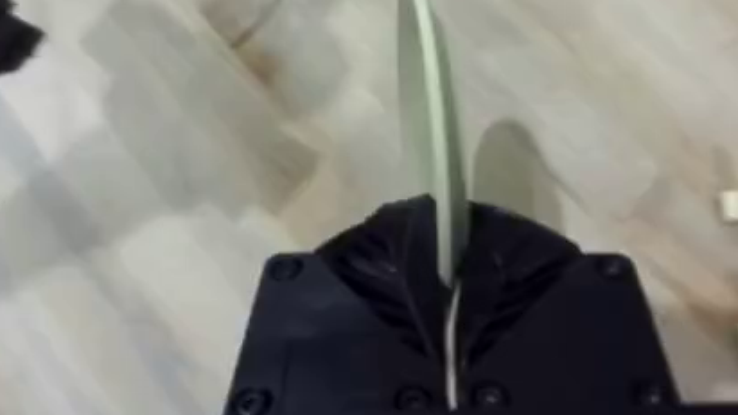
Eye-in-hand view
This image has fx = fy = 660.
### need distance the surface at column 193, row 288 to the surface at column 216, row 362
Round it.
roughly 5 cm

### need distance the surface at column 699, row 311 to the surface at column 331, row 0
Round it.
roughly 28 cm

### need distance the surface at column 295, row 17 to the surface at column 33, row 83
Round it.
roughly 19 cm

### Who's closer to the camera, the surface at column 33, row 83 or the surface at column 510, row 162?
the surface at column 510, row 162

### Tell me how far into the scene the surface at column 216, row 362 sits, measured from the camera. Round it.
roughly 40 cm

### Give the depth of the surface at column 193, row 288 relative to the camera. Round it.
roughly 41 cm

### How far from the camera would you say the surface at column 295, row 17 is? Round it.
roughly 42 cm

